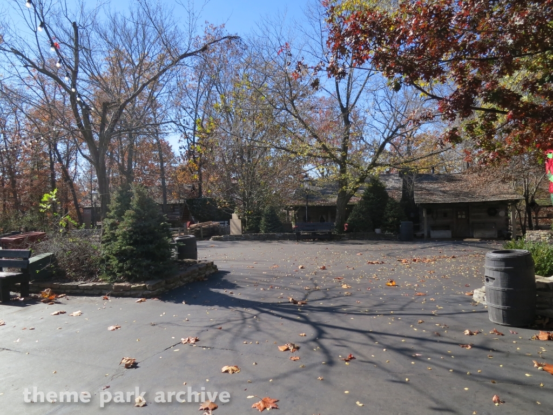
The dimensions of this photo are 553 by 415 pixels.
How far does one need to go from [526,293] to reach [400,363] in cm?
240

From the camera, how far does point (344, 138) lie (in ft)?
71.5

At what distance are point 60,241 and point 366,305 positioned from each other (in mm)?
7273

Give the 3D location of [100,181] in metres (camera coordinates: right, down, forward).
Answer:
(-5.61, -0.84, 12.59)

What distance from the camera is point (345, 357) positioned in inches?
180

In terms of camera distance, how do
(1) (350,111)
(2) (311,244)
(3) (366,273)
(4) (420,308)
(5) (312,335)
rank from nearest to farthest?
(5) (312,335), (4) (420,308), (3) (366,273), (2) (311,244), (1) (350,111)

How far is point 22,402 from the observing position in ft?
12.4

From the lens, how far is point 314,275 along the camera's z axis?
9852 mm

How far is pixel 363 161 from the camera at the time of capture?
2486 centimetres

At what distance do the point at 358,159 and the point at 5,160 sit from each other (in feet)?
79.2

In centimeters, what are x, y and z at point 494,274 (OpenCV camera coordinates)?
(311, 95, 561)

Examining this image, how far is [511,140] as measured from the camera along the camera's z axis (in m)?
6.88

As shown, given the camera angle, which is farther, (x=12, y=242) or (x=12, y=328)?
(x=12, y=242)

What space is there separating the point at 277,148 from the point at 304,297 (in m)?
14.4

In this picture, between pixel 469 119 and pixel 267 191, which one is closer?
pixel 469 119

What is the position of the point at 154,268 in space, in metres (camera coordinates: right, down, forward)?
(-2.58, 1.30, 8.34)

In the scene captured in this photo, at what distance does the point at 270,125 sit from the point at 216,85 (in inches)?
372

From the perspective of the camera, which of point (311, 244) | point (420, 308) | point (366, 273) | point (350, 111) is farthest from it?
point (350, 111)

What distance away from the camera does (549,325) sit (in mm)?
5473

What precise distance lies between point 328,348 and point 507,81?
7946 mm

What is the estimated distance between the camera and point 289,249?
54.3 feet

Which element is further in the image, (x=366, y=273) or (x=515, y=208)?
(x=515, y=208)

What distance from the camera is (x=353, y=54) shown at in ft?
22.9
